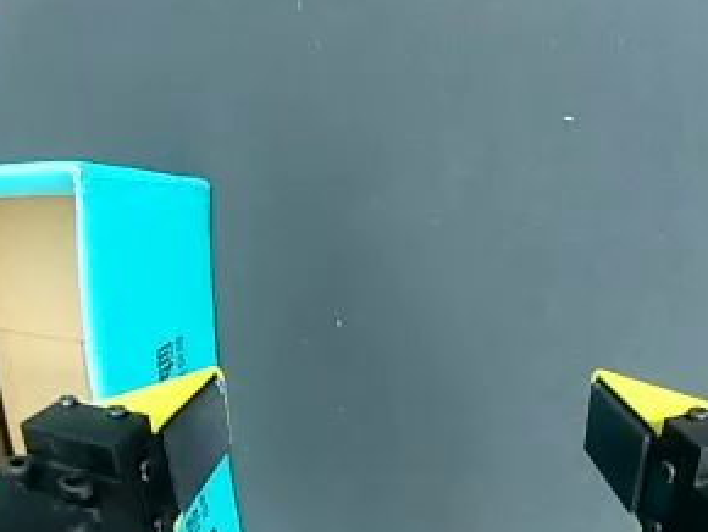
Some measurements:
More than 0.2 m between the camera and the spot at 101,96?
Answer: yes
Measure the straight-line distance from the spot at 479,313 to the spot at 120,289.
Answer: around 0.210 m
From where the camera sits, does the spot at 120,289 lie nearer than the spot at 550,96?
Answer: yes
What's the as-the-crow-flies distance from the spot at 101,96 to the spot at 118,133?
Answer: around 0.031 m
Find the distance between the spot at 528,413 and the spot at 108,67.
Answer: around 0.373 m
What's the distance from my viewpoint to the spot at 479,313?
Answer: around 0.316 m
